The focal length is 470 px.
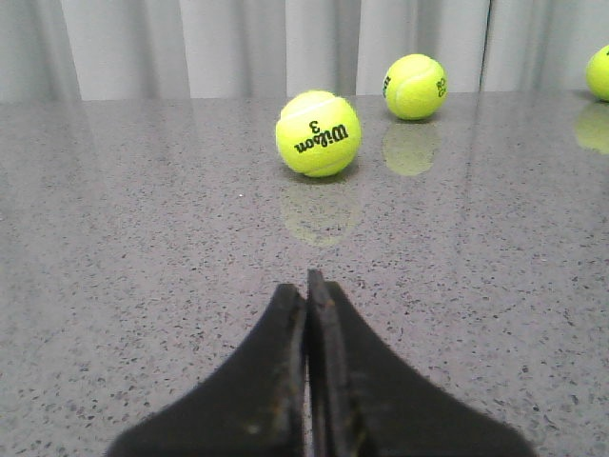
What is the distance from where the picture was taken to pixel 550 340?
0.210m

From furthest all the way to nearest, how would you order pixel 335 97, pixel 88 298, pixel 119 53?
pixel 119 53
pixel 335 97
pixel 88 298

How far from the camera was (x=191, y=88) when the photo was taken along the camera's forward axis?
652mm

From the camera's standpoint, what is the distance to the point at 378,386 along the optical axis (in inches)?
2.84

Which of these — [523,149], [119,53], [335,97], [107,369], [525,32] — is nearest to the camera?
[107,369]

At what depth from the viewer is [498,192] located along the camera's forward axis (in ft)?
1.148

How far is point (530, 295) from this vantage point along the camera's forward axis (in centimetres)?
23.9

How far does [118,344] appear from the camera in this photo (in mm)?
224

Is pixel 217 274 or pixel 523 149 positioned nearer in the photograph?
pixel 217 274

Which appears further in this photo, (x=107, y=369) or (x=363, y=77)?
(x=363, y=77)

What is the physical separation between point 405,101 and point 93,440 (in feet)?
1.371

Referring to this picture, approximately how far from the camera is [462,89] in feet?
2.076

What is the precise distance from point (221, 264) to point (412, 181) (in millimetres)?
177

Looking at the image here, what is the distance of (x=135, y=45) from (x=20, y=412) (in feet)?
1.795

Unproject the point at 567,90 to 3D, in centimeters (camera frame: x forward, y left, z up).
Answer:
(60.3, -33.6, 14.9)

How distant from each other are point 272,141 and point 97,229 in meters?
0.212

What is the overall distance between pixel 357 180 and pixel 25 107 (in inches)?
21.97

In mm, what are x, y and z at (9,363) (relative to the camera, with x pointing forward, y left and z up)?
(216, 136, -72)

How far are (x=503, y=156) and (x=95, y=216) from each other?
342 millimetres

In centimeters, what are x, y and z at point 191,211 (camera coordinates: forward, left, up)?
(35.0, 8.5, -0.3)

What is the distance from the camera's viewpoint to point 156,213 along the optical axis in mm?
351

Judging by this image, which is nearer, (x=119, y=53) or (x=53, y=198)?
(x=53, y=198)

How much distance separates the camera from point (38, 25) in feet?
2.079
